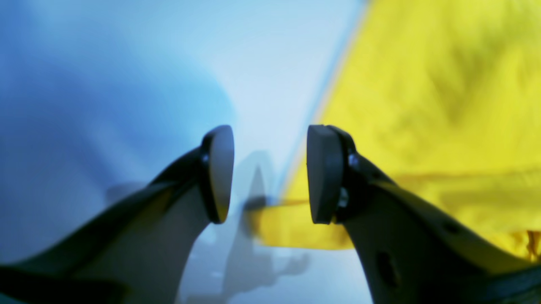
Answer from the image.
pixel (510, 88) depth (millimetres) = 178
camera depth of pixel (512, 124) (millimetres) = 176
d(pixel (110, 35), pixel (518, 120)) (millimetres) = 327
